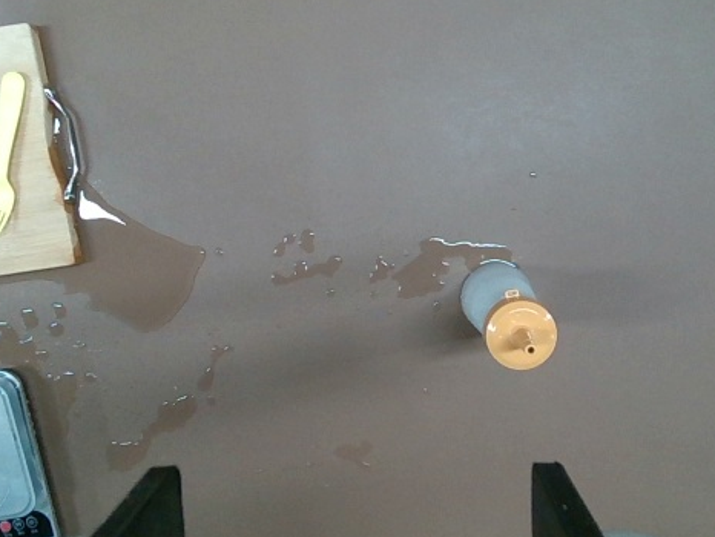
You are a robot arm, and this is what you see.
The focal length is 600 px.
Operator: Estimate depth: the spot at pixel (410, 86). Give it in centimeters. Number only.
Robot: 57.3
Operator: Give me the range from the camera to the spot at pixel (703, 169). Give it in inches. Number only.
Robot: 21.8
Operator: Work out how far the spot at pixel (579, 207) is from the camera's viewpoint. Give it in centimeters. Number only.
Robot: 57.1
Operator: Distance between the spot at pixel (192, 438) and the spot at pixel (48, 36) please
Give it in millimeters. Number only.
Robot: 435
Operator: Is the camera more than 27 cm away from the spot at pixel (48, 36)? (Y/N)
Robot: Y
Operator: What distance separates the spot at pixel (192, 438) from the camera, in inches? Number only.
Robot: 25.5
